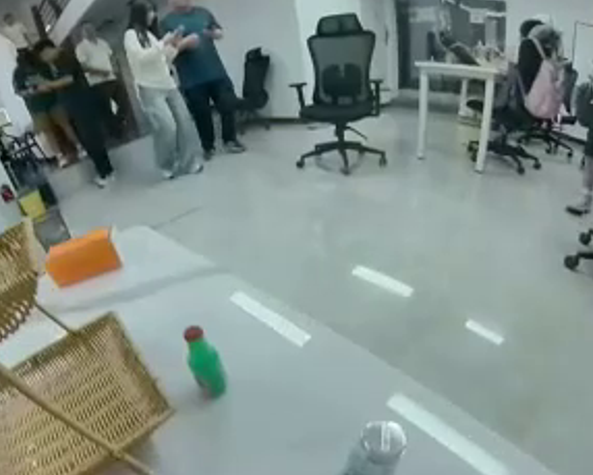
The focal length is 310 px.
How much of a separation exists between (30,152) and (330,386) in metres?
6.35

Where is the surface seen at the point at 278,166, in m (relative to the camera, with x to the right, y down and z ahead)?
(-0.139, -0.590, 2.721)

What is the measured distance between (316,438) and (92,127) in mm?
4003

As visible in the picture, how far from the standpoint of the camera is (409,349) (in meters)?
0.92

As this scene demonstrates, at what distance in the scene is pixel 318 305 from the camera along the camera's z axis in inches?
44.05

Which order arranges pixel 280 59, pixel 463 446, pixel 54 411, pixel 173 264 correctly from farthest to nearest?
pixel 280 59, pixel 173 264, pixel 463 446, pixel 54 411

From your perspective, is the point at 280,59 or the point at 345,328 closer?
the point at 345,328

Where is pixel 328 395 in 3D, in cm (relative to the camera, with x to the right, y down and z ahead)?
(4.0, 16.6, 30.9)

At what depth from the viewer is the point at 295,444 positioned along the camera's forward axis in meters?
0.26

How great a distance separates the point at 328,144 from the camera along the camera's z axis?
106.26 inches

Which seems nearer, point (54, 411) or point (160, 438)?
point (54, 411)

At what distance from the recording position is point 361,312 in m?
1.08

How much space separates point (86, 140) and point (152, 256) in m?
3.50

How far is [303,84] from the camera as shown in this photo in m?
2.48

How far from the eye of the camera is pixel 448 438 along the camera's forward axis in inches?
10.11

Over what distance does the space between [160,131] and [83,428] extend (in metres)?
2.96

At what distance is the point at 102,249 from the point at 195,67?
3001 millimetres

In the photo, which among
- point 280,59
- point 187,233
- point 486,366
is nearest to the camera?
point 486,366

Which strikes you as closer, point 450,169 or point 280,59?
point 450,169

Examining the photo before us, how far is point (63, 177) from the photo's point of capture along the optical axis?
10.364 ft

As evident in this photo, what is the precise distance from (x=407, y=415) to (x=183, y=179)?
2817 mm

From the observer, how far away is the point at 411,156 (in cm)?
279.1

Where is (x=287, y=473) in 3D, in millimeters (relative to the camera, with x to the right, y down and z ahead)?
(-1, 211, 228)
